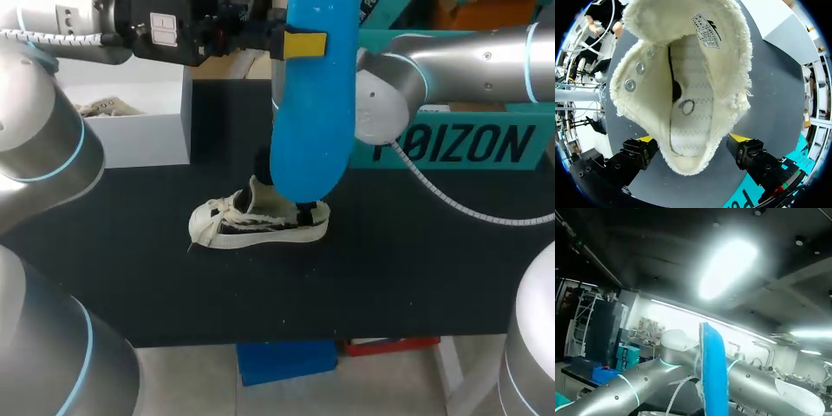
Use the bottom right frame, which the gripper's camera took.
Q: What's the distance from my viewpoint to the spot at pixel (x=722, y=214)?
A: 1.468 meters
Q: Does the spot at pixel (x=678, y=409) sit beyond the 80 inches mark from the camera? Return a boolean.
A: false
